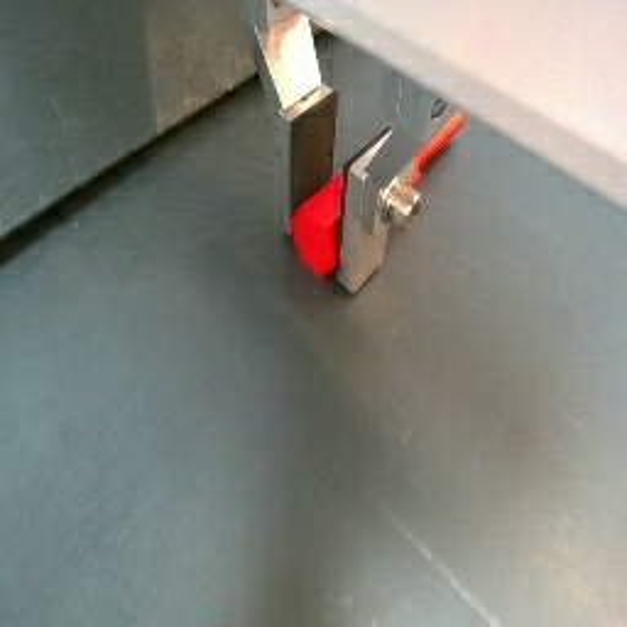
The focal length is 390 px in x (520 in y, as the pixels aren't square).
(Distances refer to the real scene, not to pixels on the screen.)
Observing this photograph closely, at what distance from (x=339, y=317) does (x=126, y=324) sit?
0.075 m

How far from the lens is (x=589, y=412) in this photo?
0.408 ft

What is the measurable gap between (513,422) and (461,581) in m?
0.043

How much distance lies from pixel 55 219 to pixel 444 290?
157 mm

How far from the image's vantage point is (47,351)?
12.6cm

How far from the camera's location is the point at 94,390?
0.121 meters

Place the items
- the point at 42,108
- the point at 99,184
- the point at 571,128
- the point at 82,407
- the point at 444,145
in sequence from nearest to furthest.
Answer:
1. the point at 571,128
2. the point at 82,407
3. the point at 42,108
4. the point at 99,184
5. the point at 444,145

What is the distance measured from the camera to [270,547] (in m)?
0.102

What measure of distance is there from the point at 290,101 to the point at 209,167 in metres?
0.057

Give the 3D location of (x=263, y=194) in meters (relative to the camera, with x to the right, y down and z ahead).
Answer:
(-0.019, -0.039, 0.166)

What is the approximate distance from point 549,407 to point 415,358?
1.76 inches

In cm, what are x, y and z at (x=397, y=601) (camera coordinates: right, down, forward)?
(2.4, 5.5, 9.7)

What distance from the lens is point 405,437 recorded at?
118 mm

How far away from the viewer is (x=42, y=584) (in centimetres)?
9.6

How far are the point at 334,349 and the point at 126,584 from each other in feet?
0.257

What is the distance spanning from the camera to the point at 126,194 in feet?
0.535

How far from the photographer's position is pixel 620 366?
5.25 inches

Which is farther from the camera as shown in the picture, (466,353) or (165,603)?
(466,353)

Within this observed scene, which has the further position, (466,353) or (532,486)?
(466,353)

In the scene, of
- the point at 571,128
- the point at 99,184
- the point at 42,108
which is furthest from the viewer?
the point at 99,184

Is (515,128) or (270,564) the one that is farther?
(270,564)

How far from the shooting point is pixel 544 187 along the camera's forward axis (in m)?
0.177

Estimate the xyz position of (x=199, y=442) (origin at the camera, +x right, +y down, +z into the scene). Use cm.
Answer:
(-3.2, 2.8, 11.4)
